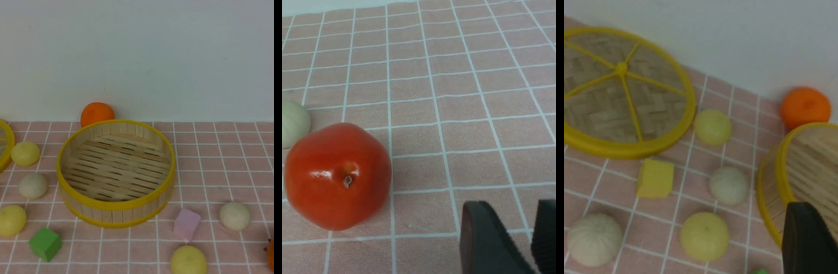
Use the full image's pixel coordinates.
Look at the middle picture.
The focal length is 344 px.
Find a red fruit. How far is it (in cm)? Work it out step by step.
Position in the image: (338, 175)
Endpoints: (287, 198), (388, 156)
Size in pixels = √((388 - 287)² + (198 - 156)²) = 109 px
True size ≈ 7.8 cm
Depth = focal length × true size / size in pixels = 344 × 7.8 / 109 = 24.6 cm
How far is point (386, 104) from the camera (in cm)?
37.0
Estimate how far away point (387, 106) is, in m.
0.368
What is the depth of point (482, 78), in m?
0.377
